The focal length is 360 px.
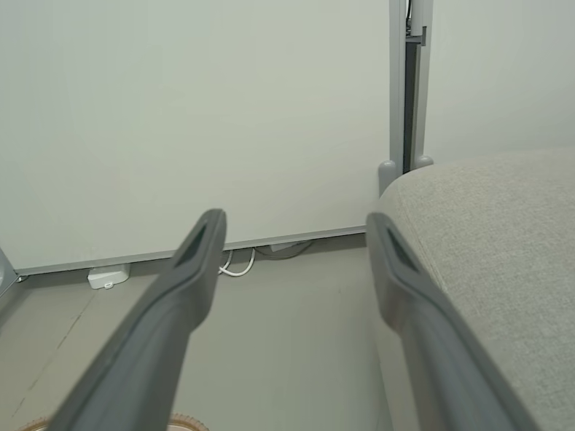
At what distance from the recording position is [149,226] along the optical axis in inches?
32.81

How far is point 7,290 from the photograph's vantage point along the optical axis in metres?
0.949

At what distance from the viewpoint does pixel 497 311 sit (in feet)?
0.846

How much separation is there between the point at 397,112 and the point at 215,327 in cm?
57.7

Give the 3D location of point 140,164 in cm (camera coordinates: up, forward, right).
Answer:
(10.8, 75.1, -31.0)

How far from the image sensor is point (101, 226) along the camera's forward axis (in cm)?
83.1

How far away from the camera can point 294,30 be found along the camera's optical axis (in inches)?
24.46

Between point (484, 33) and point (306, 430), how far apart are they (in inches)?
29.26

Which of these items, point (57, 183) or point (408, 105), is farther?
point (57, 183)

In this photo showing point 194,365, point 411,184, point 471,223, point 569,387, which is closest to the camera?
point 569,387

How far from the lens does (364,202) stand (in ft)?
2.653

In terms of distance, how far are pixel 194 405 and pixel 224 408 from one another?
5.4 cm

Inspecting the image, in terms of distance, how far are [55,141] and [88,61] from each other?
18.8 cm

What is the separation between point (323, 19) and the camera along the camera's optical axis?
0.612 meters

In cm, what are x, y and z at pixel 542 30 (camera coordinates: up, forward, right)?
(34.1, 61.3, 47.1)

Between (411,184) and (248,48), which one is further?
(248,48)

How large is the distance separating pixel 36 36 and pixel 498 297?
2.631 feet

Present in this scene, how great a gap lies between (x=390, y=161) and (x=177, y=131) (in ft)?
1.470

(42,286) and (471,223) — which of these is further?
(42,286)

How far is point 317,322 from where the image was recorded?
2.348ft

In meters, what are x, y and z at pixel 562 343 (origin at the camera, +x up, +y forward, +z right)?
(-0.083, 0.220, 0.178)

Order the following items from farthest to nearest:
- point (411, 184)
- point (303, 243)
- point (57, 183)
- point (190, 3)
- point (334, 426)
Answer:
point (303, 243), point (57, 183), point (190, 3), point (334, 426), point (411, 184)

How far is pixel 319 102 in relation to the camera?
0.688m
